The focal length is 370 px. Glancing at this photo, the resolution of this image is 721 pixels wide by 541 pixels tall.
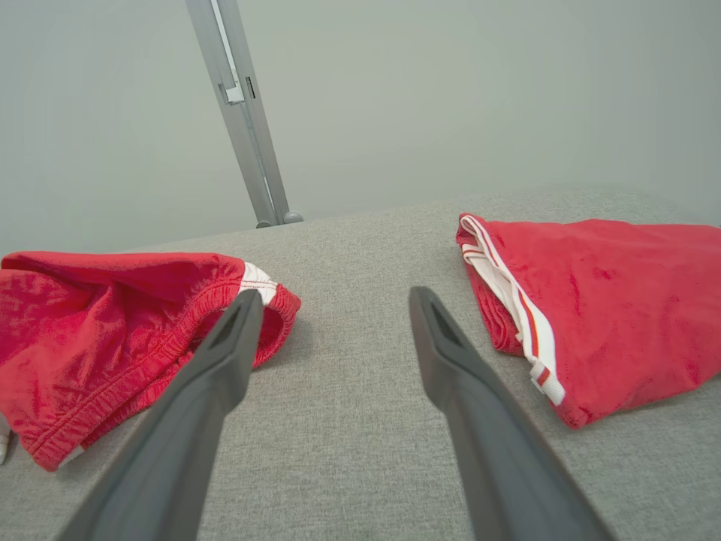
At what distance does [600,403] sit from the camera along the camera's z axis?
19.2 centimetres

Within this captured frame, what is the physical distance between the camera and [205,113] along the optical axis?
0.581 metres

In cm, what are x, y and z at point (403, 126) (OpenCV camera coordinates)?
(7.1, -23.7, 61.8)

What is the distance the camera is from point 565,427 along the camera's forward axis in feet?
0.667

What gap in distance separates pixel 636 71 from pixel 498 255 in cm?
51.7

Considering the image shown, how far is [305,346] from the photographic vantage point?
0.259m

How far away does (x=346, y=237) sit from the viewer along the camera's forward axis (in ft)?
1.251

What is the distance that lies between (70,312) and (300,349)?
6.36 inches

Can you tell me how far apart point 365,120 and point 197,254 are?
1.529 feet

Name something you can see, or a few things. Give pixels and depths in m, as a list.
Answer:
- folded garment (631, 300): 0.237 m

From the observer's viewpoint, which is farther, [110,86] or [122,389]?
[110,86]

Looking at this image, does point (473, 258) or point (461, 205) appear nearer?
point (473, 258)

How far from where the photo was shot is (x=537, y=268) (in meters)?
0.272

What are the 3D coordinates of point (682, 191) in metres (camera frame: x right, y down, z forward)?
(0.569, -0.140, 0.692)

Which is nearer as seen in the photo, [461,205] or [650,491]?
[650,491]

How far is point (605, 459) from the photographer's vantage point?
19.0 cm

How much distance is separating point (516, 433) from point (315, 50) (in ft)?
2.014

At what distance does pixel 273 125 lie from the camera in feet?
2.000
